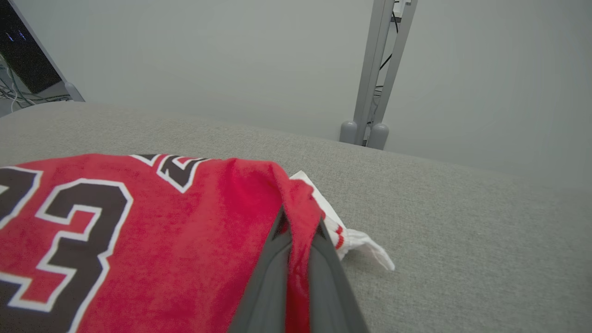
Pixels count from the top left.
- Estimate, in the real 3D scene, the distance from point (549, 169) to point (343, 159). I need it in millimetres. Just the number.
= 538
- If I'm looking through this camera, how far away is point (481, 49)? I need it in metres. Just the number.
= 0.375
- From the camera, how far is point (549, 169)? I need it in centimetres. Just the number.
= 46.6
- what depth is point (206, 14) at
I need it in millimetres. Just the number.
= 471
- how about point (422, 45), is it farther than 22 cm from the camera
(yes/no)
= Yes.
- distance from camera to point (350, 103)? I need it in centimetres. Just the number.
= 51.7
